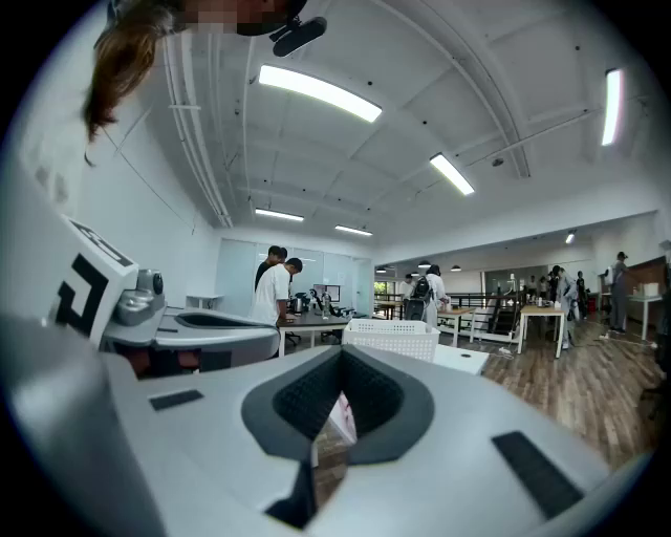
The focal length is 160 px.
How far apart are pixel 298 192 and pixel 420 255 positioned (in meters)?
4.075

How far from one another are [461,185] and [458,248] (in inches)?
75.80

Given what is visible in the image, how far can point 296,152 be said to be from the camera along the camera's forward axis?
272.0 centimetres

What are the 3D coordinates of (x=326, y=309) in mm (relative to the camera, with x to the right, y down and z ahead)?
(-174, 555, 1946)

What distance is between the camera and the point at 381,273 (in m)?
6.195

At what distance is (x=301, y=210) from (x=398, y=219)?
339.6 cm

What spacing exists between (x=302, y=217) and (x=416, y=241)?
349.9 centimetres

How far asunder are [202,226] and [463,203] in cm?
670.4

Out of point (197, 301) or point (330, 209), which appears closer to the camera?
point (197, 301)

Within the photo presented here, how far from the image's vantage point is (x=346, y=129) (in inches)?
90.83

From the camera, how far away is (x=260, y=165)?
312.6 cm

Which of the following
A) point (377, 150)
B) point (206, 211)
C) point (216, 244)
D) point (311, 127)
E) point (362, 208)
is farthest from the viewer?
point (362, 208)

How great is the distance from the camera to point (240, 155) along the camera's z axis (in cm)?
269.3

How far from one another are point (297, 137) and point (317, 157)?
57.3cm

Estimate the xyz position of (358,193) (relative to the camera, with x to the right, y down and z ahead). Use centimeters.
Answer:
(50.6, -208.1, 428.8)

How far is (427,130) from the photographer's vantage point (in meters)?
2.015

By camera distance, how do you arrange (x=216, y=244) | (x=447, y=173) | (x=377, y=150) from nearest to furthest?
(x=447, y=173) → (x=377, y=150) → (x=216, y=244)

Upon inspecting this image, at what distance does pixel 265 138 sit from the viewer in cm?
240.1

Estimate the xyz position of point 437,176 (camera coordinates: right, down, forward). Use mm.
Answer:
(2326, -2136, 3140)

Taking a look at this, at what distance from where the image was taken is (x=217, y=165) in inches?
108.25

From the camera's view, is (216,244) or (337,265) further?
(337,265)

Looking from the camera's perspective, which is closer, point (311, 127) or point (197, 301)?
point (311, 127)

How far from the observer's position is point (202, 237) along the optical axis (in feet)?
10.765
